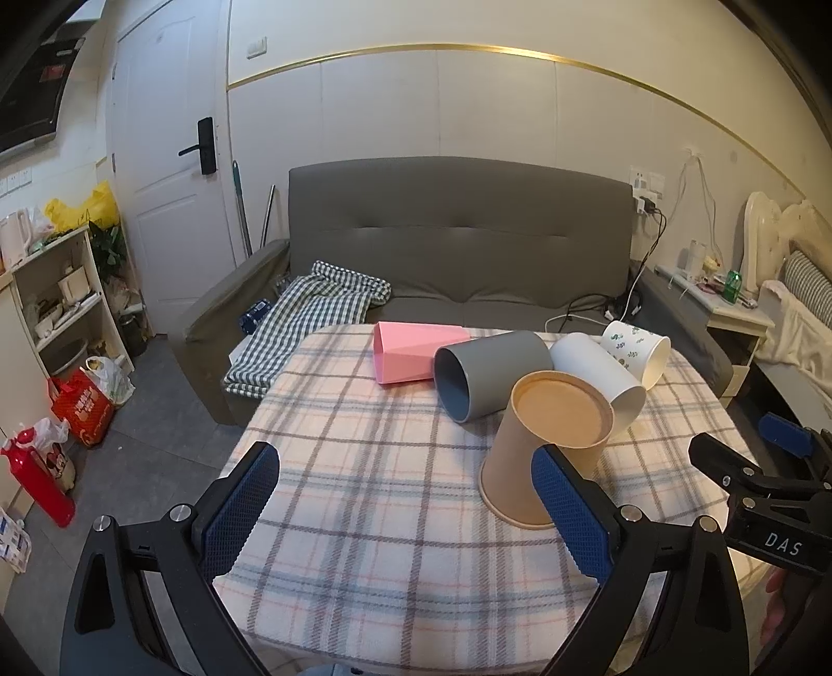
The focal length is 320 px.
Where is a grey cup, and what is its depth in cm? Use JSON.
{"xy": [475, 374], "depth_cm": 25.7}
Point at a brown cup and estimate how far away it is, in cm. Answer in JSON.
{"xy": [553, 407], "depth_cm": 19.4}
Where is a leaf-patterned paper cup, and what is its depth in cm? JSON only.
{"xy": [639, 350], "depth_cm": 29.7}
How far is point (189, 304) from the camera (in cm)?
135.7
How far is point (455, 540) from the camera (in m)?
0.195
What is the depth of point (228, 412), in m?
0.771
